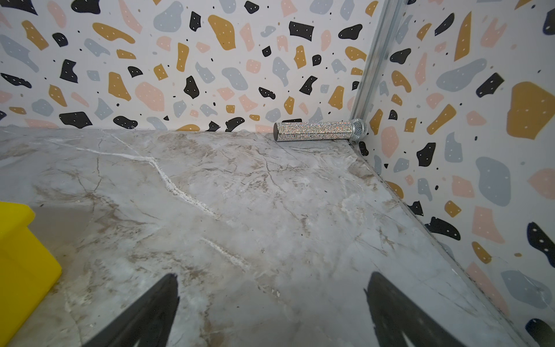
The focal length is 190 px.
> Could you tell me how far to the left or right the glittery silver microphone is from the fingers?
It comes to 121 millimetres to the right.
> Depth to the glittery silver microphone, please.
That's 436 millimetres.
